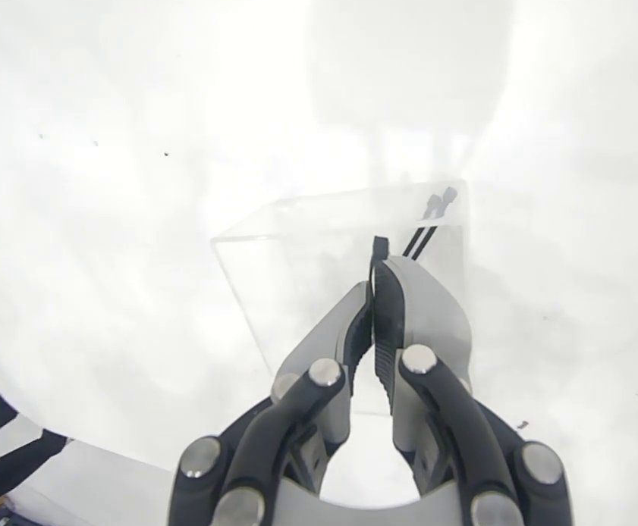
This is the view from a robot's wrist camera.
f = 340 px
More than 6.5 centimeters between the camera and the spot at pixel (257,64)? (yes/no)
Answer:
yes
